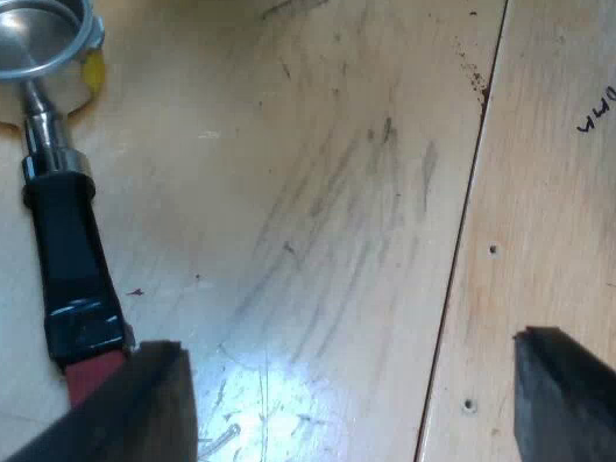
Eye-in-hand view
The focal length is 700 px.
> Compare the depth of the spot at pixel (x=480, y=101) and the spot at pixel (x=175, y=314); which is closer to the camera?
spot at pixel (x=175, y=314)
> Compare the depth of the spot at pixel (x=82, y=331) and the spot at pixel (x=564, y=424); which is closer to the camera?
spot at pixel (x=564, y=424)
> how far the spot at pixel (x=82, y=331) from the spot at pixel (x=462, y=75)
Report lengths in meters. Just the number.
0.216
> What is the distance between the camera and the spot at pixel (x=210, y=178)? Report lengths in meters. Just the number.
0.305
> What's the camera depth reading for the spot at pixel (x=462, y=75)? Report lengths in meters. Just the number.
0.349
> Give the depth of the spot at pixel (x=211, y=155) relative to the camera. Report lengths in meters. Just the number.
0.310
